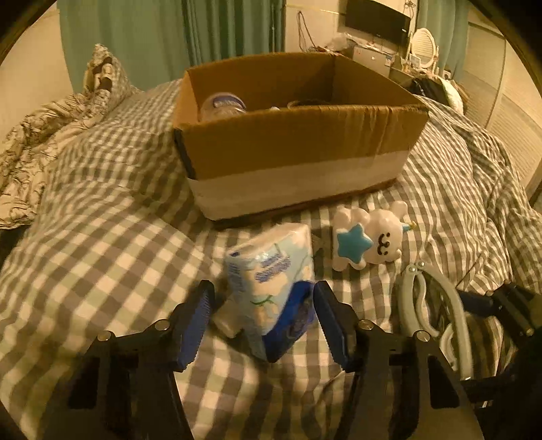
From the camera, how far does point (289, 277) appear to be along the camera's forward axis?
104 millimetres

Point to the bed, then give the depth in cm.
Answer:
(101,216), 11.6 cm

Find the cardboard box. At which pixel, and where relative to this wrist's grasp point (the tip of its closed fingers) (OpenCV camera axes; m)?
[298,135], offset (0.022, -0.095, -0.012)

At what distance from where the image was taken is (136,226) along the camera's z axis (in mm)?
127

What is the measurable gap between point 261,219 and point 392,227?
0.111 m

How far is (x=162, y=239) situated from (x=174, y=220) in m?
0.044

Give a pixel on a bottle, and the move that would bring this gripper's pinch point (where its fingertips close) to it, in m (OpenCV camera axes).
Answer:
[222, 106], offset (-0.044, -0.172, 0.066)

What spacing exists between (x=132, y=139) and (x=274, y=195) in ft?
0.823

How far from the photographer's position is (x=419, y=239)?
0.544ft

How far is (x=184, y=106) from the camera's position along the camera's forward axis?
0.141 meters

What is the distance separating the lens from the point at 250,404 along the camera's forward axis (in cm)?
8.4

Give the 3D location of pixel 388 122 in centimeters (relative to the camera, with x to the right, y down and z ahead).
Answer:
(9.5, -8.3, 12.1)

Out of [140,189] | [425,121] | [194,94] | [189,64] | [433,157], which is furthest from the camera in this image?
[189,64]

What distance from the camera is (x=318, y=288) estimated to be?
0.106 m

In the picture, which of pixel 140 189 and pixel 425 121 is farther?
pixel 140 189

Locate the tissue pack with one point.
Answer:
(271, 274)

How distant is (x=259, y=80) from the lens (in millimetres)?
229

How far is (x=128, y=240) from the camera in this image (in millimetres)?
112

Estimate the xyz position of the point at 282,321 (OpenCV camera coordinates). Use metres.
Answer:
(0.010, 0.047, 0.103)

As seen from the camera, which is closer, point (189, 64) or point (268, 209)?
point (268, 209)

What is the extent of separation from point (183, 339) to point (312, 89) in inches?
13.08
